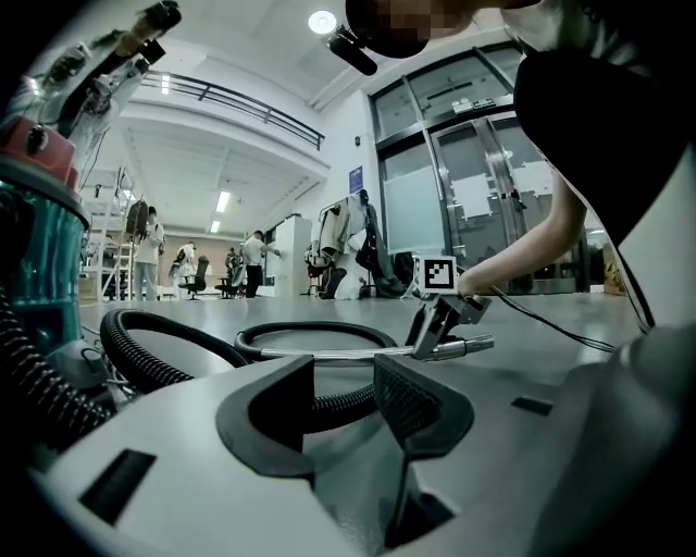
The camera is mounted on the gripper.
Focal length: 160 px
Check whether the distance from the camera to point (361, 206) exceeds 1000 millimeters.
Yes.

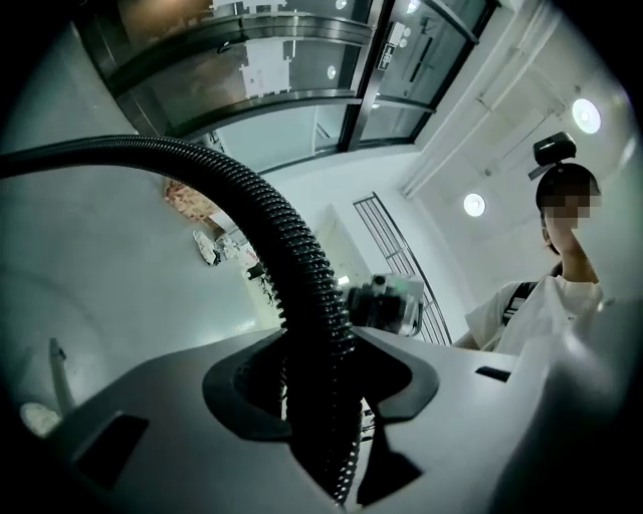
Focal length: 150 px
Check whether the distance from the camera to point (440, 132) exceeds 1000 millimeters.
Yes.

